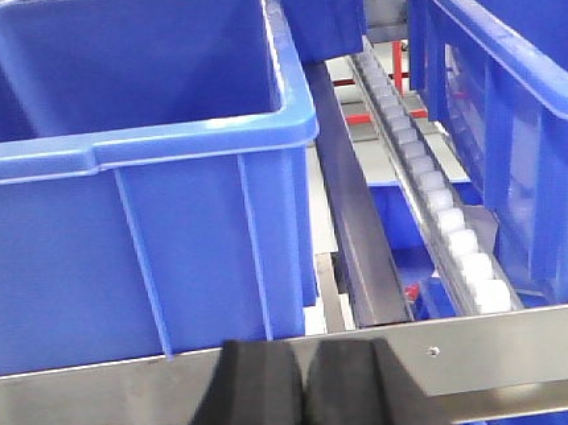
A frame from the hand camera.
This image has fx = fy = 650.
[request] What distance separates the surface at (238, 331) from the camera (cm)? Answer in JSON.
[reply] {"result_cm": 43.2}
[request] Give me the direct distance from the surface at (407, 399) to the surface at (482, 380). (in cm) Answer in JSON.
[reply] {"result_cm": 38.5}
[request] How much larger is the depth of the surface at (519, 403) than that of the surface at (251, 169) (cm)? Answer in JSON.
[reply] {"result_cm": 8.8}
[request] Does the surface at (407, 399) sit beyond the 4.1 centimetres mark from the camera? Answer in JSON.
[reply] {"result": true}
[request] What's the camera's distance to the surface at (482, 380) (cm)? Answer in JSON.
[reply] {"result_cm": 45.0}
